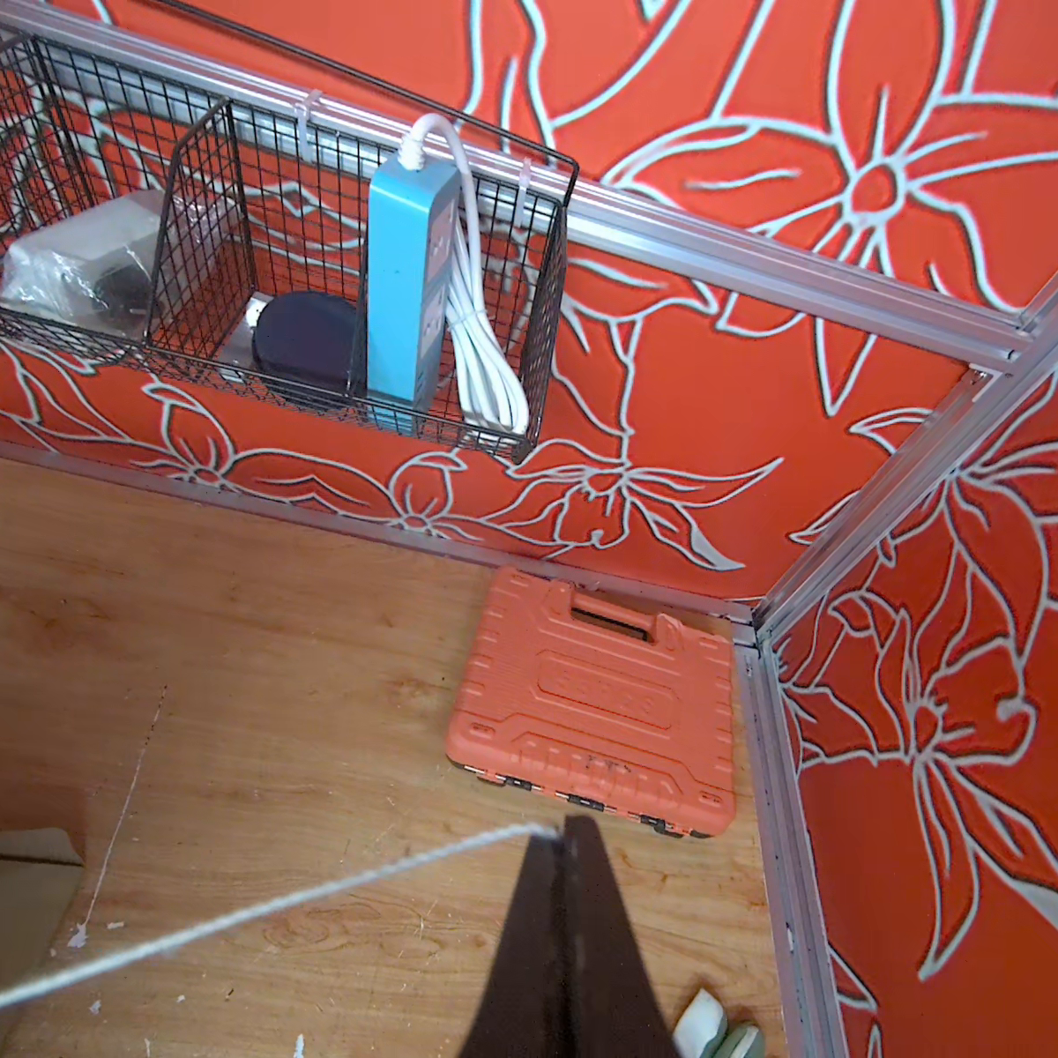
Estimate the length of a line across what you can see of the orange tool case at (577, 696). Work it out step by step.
Actual span ~ 26.7 cm
Opposite edges: (467, 664), (733, 742)
Apparent span = sqrt((733 - 467)**2 + (742 - 664)**2) = 277 px
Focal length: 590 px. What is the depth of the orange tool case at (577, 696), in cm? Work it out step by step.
Depth = focal length * actual span / apparent span = 590 * 26.7 / 277 = 56.9 cm
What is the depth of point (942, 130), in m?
0.41
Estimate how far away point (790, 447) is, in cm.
61.8
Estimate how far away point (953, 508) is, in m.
0.53
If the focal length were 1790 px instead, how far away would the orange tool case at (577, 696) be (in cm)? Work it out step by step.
Depth = focal length * actual span / apparent span = 1790 * 26.7 / 277 = 172.5 cm
